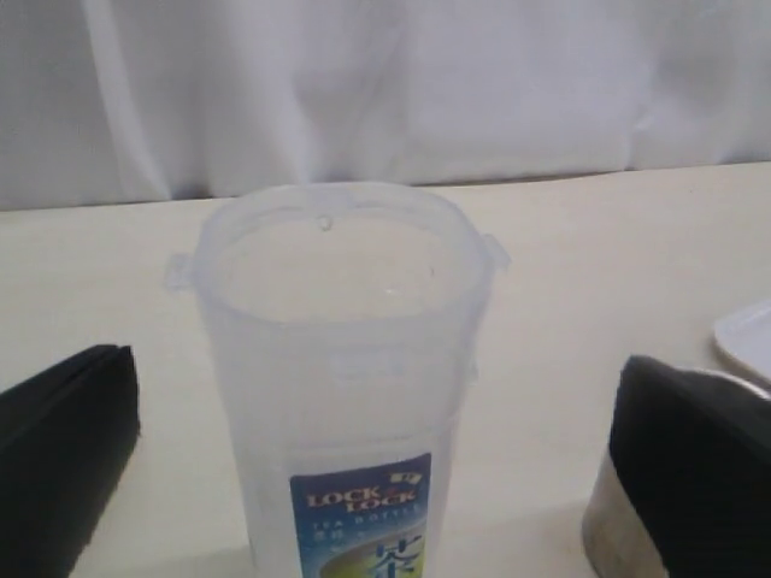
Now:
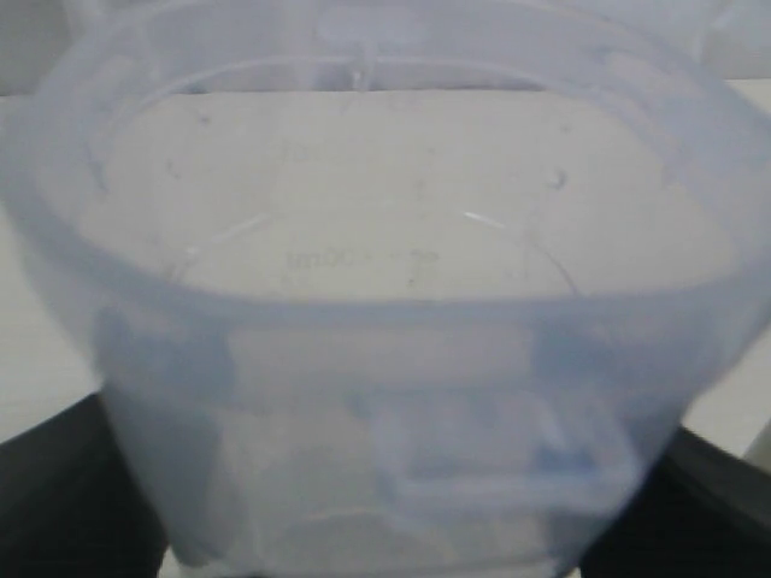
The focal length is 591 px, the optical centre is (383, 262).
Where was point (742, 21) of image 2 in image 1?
[667, 123]
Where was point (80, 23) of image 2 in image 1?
[130, 152]
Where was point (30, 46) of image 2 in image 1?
[90, 170]
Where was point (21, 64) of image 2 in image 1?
[81, 184]
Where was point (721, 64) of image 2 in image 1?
[653, 158]
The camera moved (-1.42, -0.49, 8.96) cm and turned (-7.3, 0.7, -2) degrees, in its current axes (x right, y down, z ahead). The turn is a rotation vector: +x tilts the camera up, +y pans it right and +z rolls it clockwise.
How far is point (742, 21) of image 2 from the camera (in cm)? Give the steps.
Match in image 1: (667, 123)
Lens distortion: small
Without the rotation = (667, 123) rotated by (7.3, -0.7, 2) degrees = (675, 52)
Shift in x = 675 - 742 = -67 px
Pixels from centre = 675 - 383 = 292 px
Depth = (focal length · move right - pixels from centre · move ahead) / shift = (591 · (-1.42) - 292 · 8.96) / (-67) = (-839.22 - 2616.32) / (-67) = -3455.54 / (-67) = 51.6 cm
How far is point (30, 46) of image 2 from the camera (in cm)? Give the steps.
Match in image 1: (90, 170)
Lens distortion: small
Without the rotation = (90, 170) rotated by (7.3, -0.7, 2) degrees = (77, 79)
Shift in x = 77 - 30 = 47 px
Pixels from centre = 77 - 383 = -306 px
Depth = (focal length · move right - pixels from centre · move ahead) / shift = (591 · (-1.42) - (-306) · 8.96) / 47 = (-839.22 - (-2741.76)) / 47 = 1902.54 / 47 = 40.5 cm
